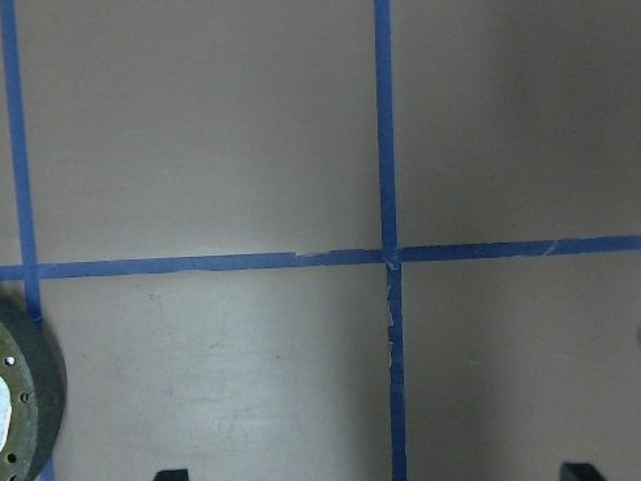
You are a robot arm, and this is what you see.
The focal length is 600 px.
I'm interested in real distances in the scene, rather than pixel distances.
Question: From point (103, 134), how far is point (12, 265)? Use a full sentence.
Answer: The Euclidean distance from point (103, 134) to point (12, 265) measures 0.107 m.

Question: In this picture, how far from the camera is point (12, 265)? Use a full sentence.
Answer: Point (12, 265) has a depth from the camera of 0.402 m.

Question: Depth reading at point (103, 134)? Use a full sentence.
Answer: As far as I can tell, point (103, 134) is 0.395 m from the camera.

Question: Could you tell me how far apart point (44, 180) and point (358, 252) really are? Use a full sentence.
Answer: Measured point to point, point (44, 180) and point (358, 252) are 0.211 m apart.

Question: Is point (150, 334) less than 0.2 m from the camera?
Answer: nope

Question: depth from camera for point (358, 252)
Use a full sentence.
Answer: Point (358, 252) appears at a camera distance of 0.396 m.

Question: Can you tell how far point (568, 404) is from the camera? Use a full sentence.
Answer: Point (568, 404) lies at roughly 0.400 m from the camera.

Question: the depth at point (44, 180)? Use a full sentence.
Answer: The estimated depth of point (44, 180) from the camera is 0.398 m.

